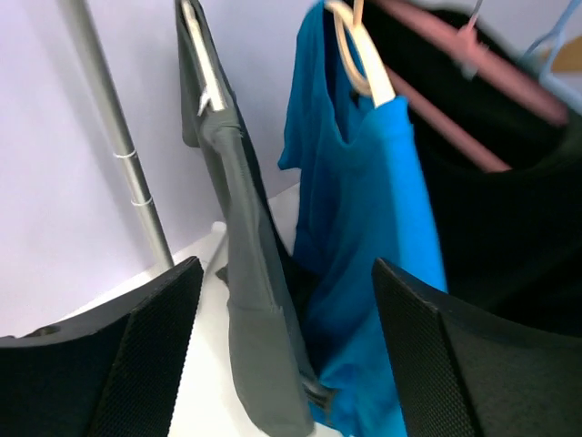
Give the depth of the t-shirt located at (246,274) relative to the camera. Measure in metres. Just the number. 0.196
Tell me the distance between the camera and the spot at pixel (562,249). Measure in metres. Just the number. 0.241
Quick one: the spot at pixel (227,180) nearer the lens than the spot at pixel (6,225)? Yes.
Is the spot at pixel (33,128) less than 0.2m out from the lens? No.
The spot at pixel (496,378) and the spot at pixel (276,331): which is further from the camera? spot at pixel (276,331)
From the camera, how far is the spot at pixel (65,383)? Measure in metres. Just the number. 0.060
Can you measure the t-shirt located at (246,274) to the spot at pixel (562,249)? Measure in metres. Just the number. 0.216
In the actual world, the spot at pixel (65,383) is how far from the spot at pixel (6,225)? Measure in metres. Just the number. 0.508
